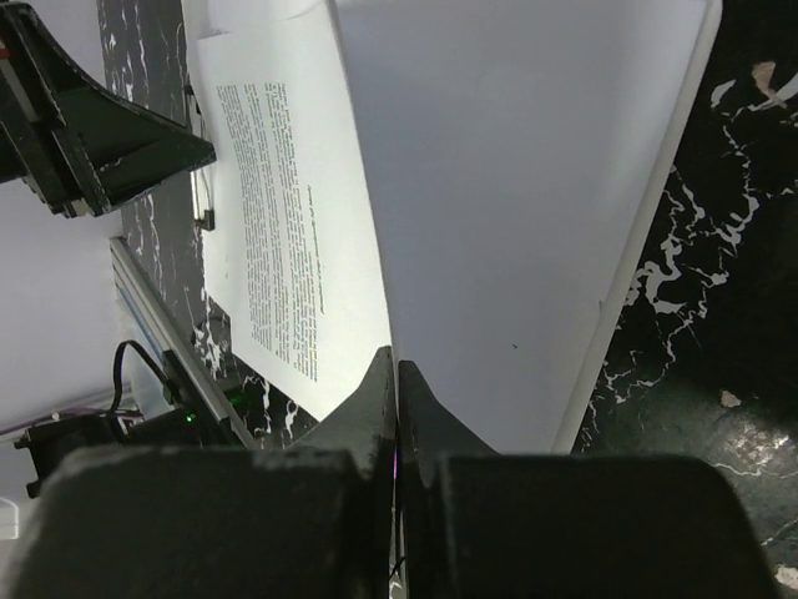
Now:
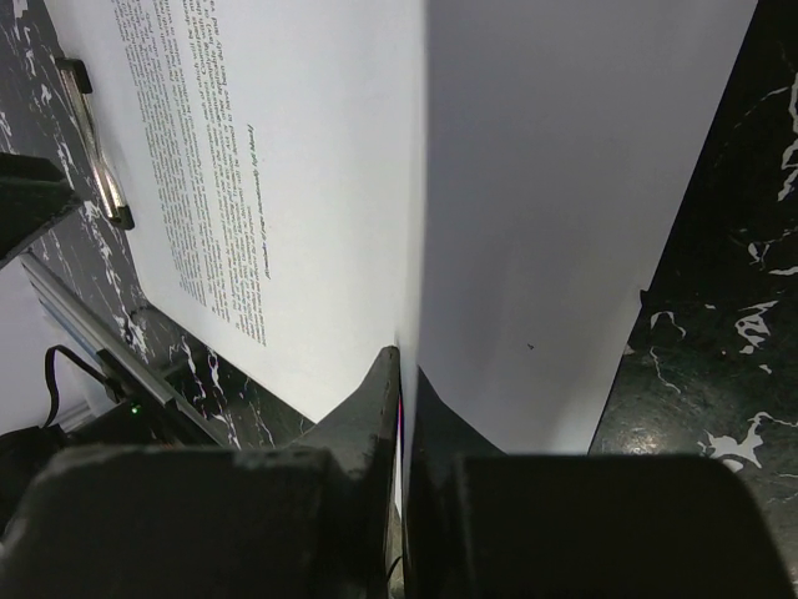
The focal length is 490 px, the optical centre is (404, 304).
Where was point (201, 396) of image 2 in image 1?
[265, 430]
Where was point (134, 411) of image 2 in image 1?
[188, 419]
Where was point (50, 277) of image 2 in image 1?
[135, 268]
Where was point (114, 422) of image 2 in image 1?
[167, 427]
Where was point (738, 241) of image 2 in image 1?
moved
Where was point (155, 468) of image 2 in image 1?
on the gripper
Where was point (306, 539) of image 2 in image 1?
on the gripper
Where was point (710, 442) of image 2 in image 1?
out of view
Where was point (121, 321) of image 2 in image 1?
[200, 334]
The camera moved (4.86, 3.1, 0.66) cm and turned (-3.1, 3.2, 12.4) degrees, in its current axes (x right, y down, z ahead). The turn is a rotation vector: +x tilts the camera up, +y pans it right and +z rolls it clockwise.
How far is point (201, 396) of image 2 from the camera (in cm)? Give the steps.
In image 1: (265, 430)
Lens distortion: small
With the camera's turn undone = (265, 430) rotated by (3.1, -3.2, -12.4) degrees = (265, 434)
Disparity in x = 265 - 201 = 64 px
Pixels from centre = 265 - 404 = -139 px
Depth = (focal length * move right - pixels from centre * move ahead) / disparity = (490 * 4.86 - (-139) * 0.66) / 64 = (2381.4 - (-91.74)) / 64 = 2473.14 / 64 = 38.6 cm
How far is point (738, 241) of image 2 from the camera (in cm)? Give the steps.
In image 1: it moved, so can't triangulate
Depth by eye: about 10.0 cm
